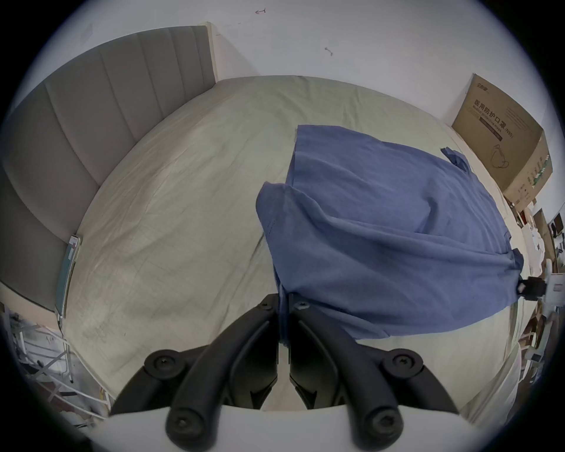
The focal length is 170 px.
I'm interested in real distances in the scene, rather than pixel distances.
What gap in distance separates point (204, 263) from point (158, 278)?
0.197 feet

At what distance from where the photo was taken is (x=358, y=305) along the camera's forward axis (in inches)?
4.91

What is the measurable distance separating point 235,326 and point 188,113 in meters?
0.546

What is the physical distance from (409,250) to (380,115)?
442 mm

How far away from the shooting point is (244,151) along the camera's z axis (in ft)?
0.801

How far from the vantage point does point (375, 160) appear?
0.239 meters

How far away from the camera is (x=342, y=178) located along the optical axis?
209 millimetres

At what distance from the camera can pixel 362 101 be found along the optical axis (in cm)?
42.4

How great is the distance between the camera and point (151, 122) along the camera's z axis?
0.341 m

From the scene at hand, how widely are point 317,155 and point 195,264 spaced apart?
0.219m

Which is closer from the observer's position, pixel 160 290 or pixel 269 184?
pixel 160 290

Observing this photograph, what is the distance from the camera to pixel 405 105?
0.540m

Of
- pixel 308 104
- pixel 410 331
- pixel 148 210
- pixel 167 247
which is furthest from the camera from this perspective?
pixel 308 104

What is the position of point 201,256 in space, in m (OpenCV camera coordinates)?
(-0.084, 0.031, 0.159)

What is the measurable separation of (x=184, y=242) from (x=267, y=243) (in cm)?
9.4

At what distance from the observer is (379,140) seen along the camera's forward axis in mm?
273

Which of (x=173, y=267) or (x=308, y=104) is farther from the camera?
(x=308, y=104)

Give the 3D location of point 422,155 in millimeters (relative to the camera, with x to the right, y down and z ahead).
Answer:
(308, -157, 262)

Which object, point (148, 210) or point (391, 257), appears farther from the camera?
point (148, 210)

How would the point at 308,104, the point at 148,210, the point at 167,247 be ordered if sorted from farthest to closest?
the point at 308,104 → the point at 148,210 → the point at 167,247

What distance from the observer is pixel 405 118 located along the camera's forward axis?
39.8 cm

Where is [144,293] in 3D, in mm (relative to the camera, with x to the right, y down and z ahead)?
(-151, 73, 134)

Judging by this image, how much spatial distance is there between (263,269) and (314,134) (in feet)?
0.805
